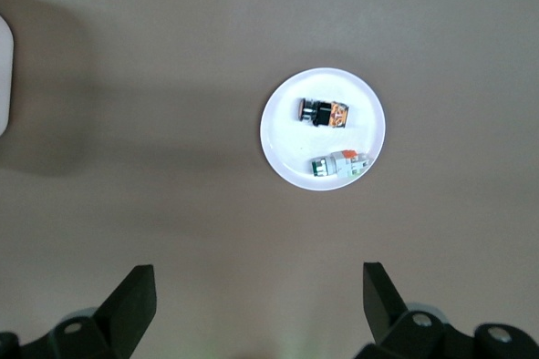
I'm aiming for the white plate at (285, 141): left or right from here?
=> right
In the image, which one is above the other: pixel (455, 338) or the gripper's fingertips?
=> the gripper's fingertips
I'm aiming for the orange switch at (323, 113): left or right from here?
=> right
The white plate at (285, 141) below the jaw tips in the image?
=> no
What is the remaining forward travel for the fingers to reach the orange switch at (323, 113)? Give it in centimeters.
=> around 34.7 centimeters
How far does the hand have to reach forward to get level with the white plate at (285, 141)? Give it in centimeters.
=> around 37.7 centimeters
